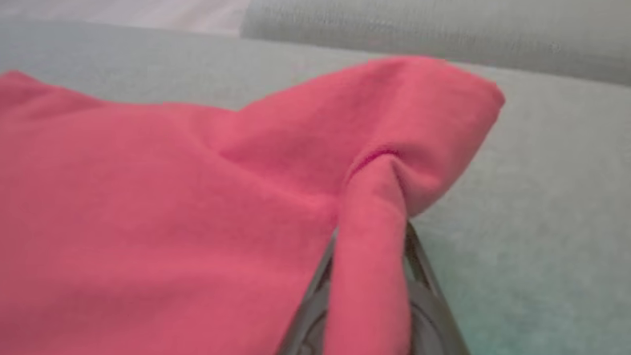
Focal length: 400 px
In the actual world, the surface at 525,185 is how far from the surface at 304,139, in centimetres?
Approximately 11.6 cm.
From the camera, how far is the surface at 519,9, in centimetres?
Approximately 41.7 cm.
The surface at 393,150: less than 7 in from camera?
Yes.
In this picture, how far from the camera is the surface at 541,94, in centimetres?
Approximately 24.9 cm.
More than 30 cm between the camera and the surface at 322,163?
No.
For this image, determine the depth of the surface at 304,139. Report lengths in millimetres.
Approximately 121 mm.
